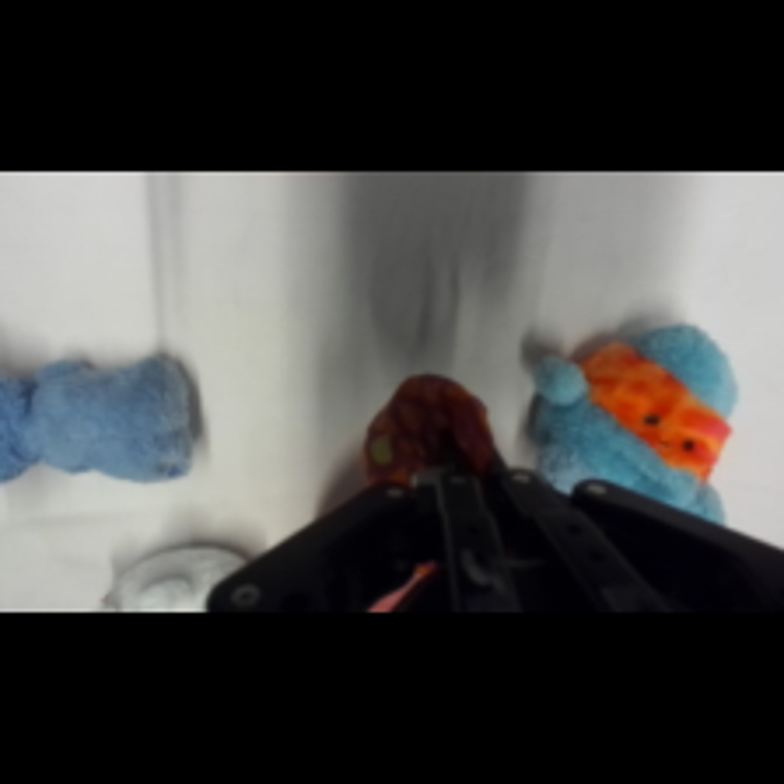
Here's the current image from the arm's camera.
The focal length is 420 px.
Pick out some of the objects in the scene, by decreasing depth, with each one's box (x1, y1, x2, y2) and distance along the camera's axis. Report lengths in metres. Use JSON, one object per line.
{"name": "white round object", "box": [105, 546, 248, 612], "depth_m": 0.271}
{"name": "blue plush toy", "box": [532, 326, 738, 522], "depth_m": 0.250}
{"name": "blue plush toy", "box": [0, 357, 192, 483], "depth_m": 0.244}

